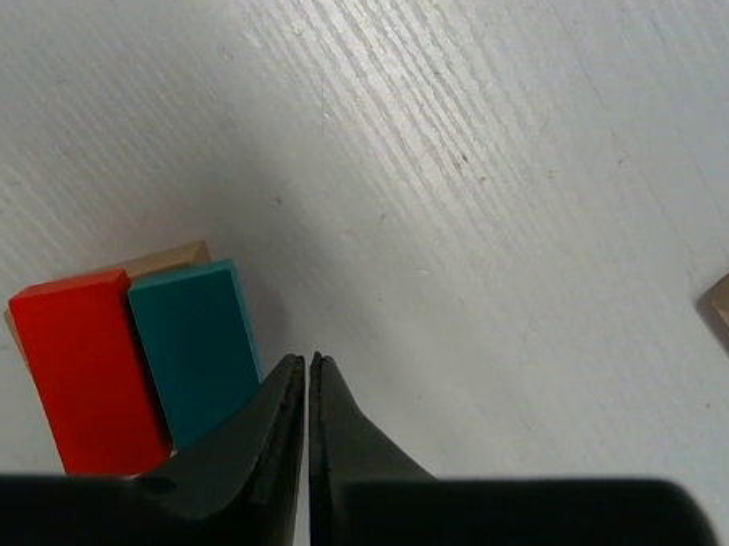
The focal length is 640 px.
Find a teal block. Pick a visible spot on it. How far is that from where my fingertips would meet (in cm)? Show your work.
Where the fingertips would meet: at (308, 371), depth ~ 14.9 cm
Teal block: at (193, 322), depth ~ 14.9 cm
Forward = object depth - fingertip depth = 14.9 - 14.9 = 0.0 cm
Right of the fingertips ~ -2.7 cm
Down from the fingertips ~ -1.1 cm
Total distance = sqrt(forward**2 + right**2 + down**2) = sqrt(0.0**2 + (-2.7)**2 + (-1.1)**2) = 2.9 cm
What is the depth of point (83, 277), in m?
0.165
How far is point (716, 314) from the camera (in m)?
0.198
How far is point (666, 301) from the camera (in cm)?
19.5
